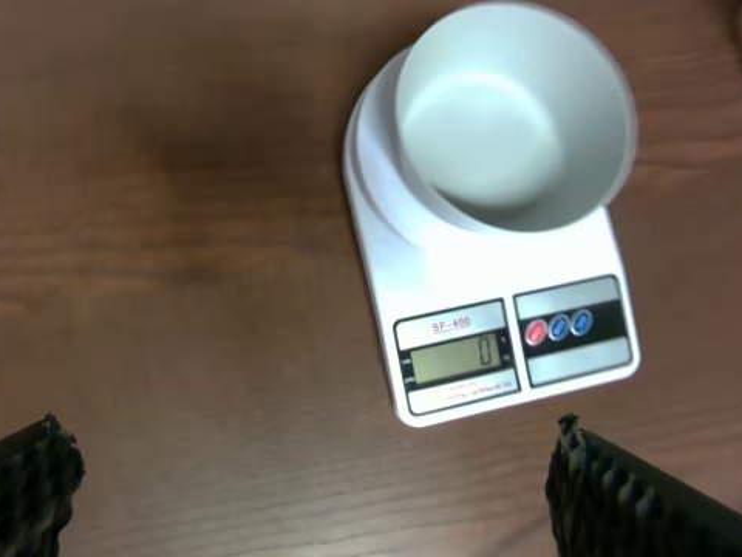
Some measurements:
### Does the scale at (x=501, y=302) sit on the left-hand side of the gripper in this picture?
No

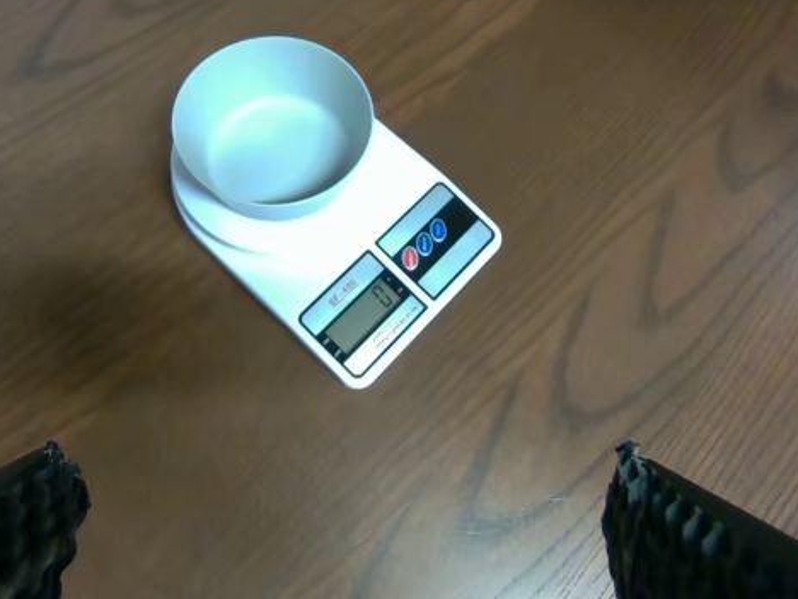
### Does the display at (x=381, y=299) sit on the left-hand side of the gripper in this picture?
No

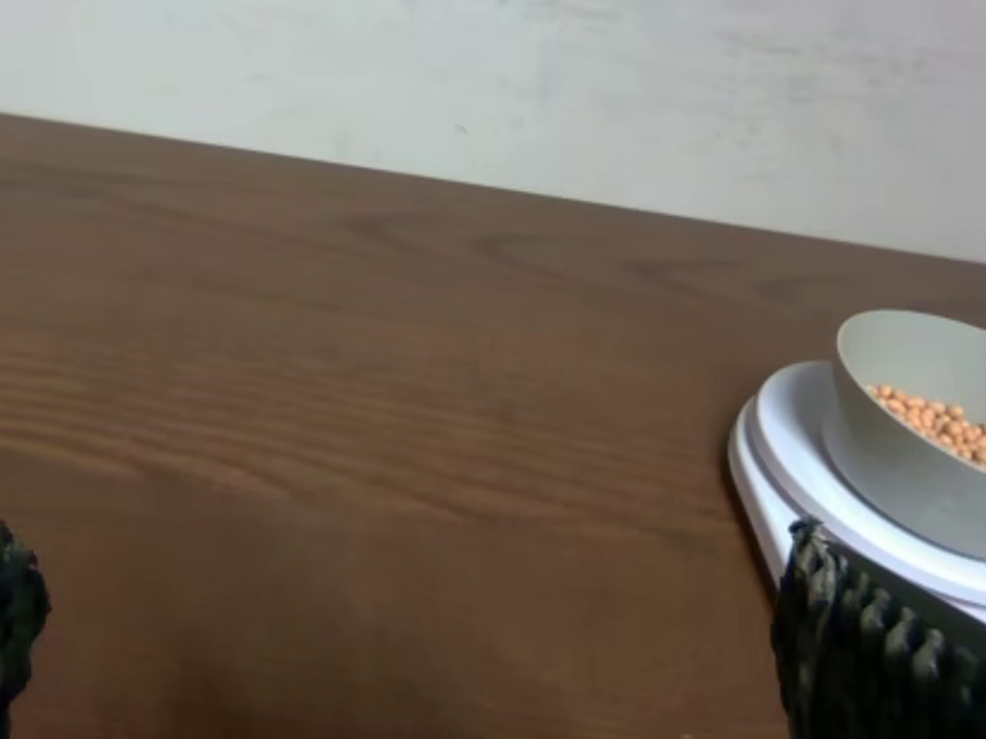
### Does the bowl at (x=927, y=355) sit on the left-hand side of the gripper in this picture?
No

